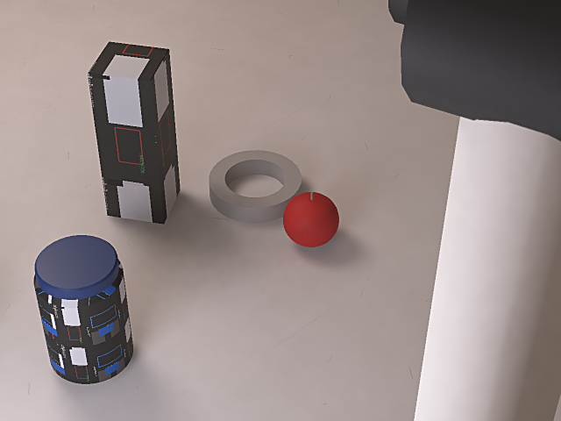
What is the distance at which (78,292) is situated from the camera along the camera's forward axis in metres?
0.974

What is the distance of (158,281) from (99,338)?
17.0cm

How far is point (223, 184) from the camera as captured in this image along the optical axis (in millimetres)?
1272

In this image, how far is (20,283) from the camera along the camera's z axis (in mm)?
1172

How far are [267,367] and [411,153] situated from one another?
41.3 cm

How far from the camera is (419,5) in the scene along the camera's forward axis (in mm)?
386

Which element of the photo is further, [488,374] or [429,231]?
[429,231]

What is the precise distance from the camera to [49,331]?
101.8cm

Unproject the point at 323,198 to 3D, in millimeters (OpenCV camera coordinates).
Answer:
(50, -14, 1198)

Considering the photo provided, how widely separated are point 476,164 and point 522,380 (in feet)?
0.390

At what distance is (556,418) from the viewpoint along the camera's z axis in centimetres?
102.7

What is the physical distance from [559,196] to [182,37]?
122.5 cm

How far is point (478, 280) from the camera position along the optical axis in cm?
45.7

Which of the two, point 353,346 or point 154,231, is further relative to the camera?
point 154,231

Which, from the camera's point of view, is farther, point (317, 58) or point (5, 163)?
point (317, 58)

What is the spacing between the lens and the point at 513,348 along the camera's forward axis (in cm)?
47.3

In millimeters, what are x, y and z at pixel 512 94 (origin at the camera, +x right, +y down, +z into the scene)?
(87, -44, 387)
